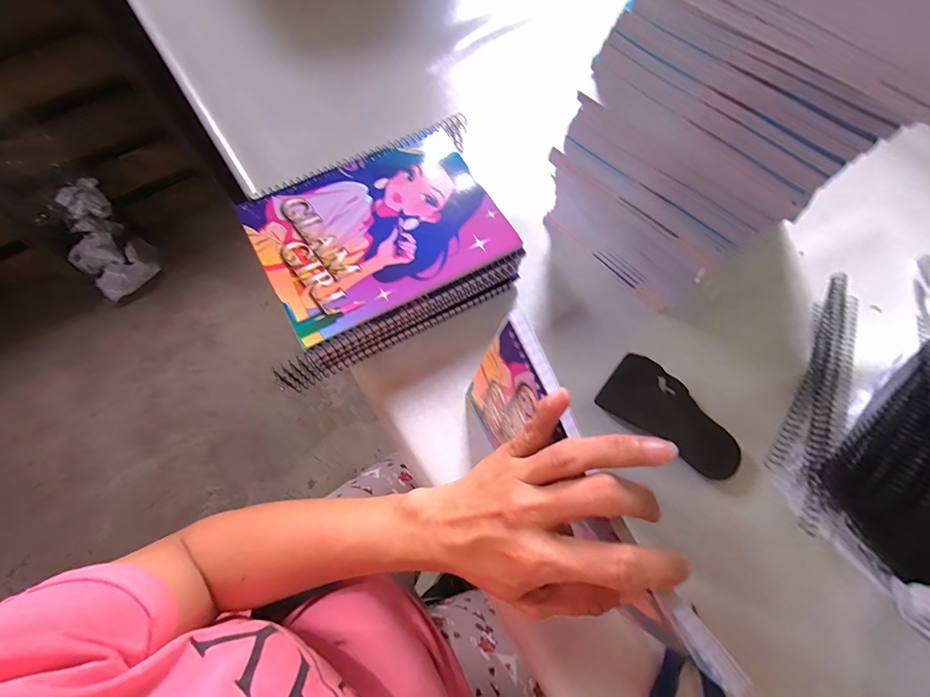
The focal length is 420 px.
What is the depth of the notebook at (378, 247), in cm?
35.2
